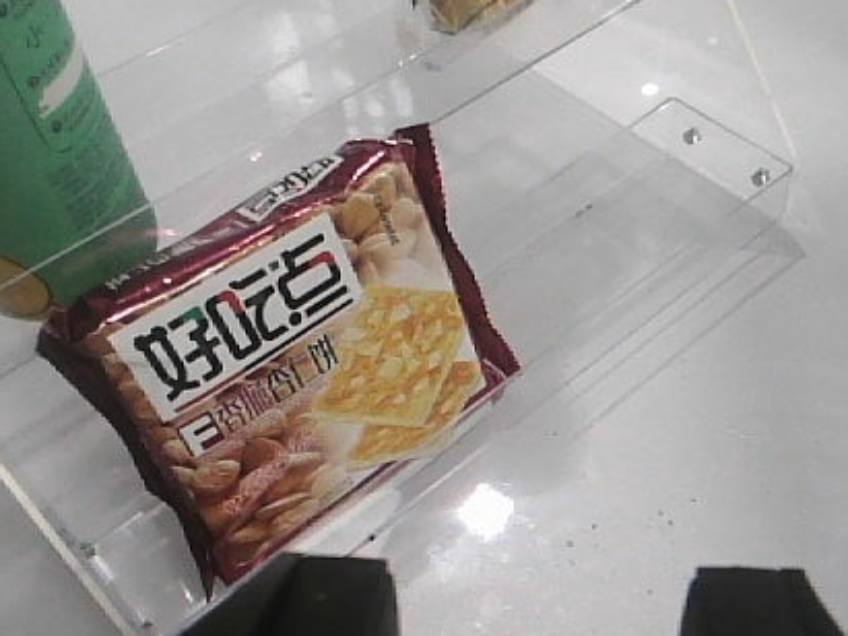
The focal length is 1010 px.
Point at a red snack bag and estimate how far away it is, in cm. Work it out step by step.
Position in the image: (302, 350)
Endpoints: (131, 454), (463, 257)
Apparent size = sqrt((463 - 131)**2 + (454 - 257)**2) = 386 px
True size ~ 13.8 cm
Distance = focal length * true size / apparent size = 1010 * 13.8 / 386 = 36.1 cm
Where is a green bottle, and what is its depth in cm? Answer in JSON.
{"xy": [3, 149], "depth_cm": 29.0}
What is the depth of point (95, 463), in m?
0.427
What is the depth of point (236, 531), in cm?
35.7
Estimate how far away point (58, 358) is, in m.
0.309
